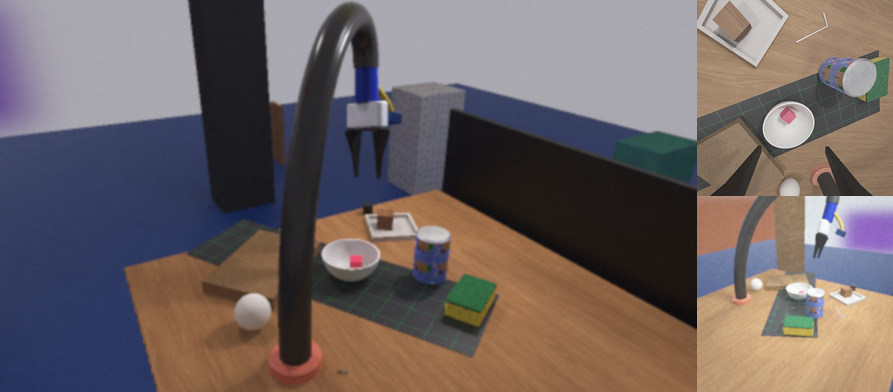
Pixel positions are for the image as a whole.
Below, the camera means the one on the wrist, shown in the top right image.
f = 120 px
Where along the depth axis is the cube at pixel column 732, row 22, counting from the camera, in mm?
About 205 mm
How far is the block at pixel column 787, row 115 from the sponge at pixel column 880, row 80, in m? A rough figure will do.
About 0.27 m
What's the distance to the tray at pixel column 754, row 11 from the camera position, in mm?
About 242 mm
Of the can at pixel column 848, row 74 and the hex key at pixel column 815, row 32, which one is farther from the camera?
The hex key
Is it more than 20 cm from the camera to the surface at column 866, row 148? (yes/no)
Yes
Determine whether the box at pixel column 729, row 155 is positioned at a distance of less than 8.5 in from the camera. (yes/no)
No
